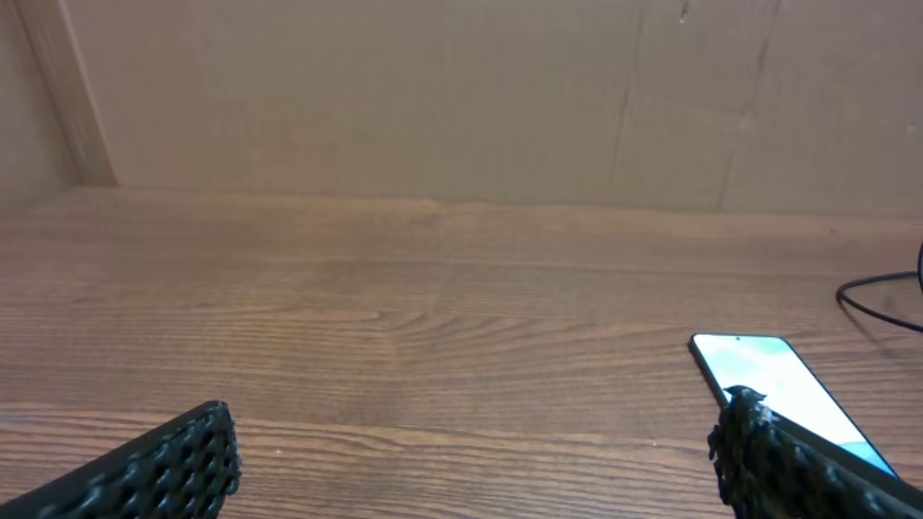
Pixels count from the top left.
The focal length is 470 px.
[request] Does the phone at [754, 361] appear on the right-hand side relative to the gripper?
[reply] Yes
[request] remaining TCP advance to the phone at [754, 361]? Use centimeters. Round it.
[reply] Estimated 21 cm.
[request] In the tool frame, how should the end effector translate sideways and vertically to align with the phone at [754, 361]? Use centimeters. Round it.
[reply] The gripper should go 22 cm to the right and 15 cm down.
